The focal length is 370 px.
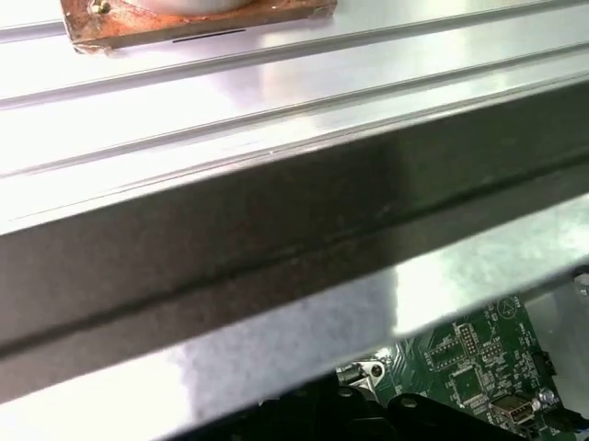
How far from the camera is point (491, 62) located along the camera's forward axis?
254mm

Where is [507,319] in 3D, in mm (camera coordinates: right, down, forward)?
(119, 53, 201)

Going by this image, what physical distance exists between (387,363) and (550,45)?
261mm

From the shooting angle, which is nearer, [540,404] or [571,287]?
[540,404]

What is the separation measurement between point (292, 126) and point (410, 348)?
0.461ft

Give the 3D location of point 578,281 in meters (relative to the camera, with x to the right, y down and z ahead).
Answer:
(0.181, 0.036, 0.229)

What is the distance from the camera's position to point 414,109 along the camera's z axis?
235mm

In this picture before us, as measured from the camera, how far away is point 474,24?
0.839 ft

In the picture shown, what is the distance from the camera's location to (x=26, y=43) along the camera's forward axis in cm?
19.5

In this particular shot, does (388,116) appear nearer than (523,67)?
Yes

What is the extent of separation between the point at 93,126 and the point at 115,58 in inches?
1.64

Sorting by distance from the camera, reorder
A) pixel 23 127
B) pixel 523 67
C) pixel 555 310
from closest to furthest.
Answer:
1. pixel 23 127
2. pixel 555 310
3. pixel 523 67

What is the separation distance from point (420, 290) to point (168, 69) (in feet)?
0.711

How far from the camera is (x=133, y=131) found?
199 mm

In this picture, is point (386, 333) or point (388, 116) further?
point (388, 116)

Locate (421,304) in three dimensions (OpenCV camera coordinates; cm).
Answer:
(1.1, 0.7, 3.2)

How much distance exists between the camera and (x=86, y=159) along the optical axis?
194mm

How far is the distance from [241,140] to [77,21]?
0.107 meters

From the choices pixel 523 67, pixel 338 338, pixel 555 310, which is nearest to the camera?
pixel 338 338

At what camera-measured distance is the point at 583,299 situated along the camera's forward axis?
0.748 feet

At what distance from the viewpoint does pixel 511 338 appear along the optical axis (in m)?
0.199

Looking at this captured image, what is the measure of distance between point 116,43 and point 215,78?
56 millimetres

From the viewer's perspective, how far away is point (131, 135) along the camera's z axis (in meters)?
0.199
